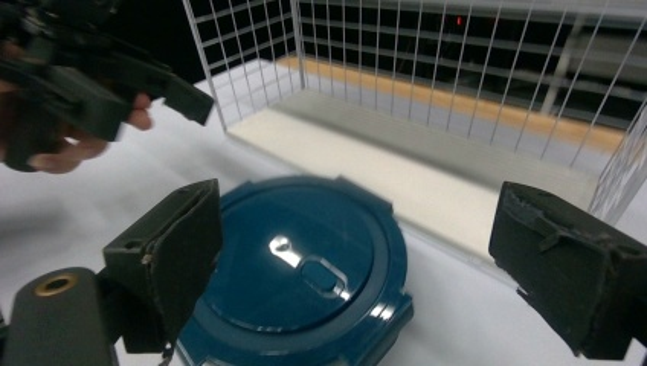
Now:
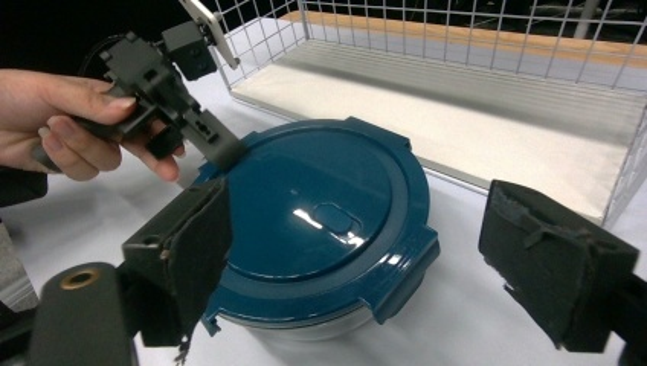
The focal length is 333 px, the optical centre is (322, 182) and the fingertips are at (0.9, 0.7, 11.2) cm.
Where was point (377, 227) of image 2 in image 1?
[359, 287]
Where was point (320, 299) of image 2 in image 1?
[303, 355]
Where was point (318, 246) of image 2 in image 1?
[301, 301]
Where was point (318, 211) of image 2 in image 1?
[303, 265]
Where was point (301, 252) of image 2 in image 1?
[285, 305]
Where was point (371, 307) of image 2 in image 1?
[350, 364]
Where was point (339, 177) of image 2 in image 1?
[324, 231]
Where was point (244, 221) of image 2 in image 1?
[232, 269]
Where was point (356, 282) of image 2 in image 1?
[338, 340]
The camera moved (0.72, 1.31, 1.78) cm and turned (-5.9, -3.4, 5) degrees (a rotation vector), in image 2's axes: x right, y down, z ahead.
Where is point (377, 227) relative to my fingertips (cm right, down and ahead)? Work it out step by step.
In image 1: (359, 287)
Lens distortion: small
With the camera's turn undone = (359, 287) rotated by (5.9, 3.4, -5) degrees = (385, 247)
Parallax in y = 247 - 227 = 20 px
Pixels from centre = 247 - 182 = 65 px
Depth = (focal length × move down - pixels from centre × move ahead) / parallax = (333 × 1.31 - 65 × 1.78) / 20 = (436.23 - 115.7) / 20 = 320.53 / 20 = 16.0 cm
Right of the camera = (x - centre x) × depth / focal length = (377 - 322) × 16.0 / 333 = 2.6 cm
Down from the camera = (y - centre y) × depth / focal length = (227 - 182) × 16.0 / 333 = 2.2 cm
From the fingertips = (right, down, depth) - fingertips = (2.6, 2.2, 16.0) - (0.9, 0.7, 11.2) = (1.7, 1.5, 4.8) cm
Between the fingers? no
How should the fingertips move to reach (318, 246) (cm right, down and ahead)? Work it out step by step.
In image 1: (301, 301)
Lens distortion: small
With the camera's turn undone = (301, 301) rotated by (5.9, 3.4, -5) degrees = (330, 264)
Parallax in y = 264 - 246 = 18 px
Pixels from centre = 264 - 182 = 82 px
Depth = (focal length × move down - pixels from centre × move ahead) / parallax = (333 × 1.31 - 82 × 1.78) / 18 = (436.23 - 145.96) / 18 = 290.27 / 18 = 16.1 cm
Right of the camera = (x - centre x) × depth / focal length = (318 - 322) × 16.1 / 333 = -0.2 cm
Down from the camera = (y - centre y) × depth / focal length = (246 - 182) × 16.1 / 333 = 3.1 cm
From the fingertips = (right, down, depth) - fingertips = (-0.2, 3.1, 16.1) - (0.9, 0.7, 11.2) = (-1.1, 2.4, 4.9) cm
Between the fingers? no
